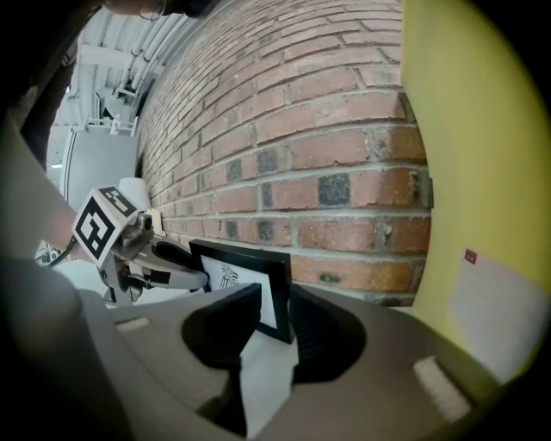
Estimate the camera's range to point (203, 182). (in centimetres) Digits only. 29
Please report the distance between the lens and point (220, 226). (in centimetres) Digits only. 28
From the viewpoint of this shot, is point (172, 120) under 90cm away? Yes.
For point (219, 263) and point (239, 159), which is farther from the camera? point (239, 159)
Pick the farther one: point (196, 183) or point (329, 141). point (196, 183)
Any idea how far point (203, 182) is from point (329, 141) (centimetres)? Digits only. 29
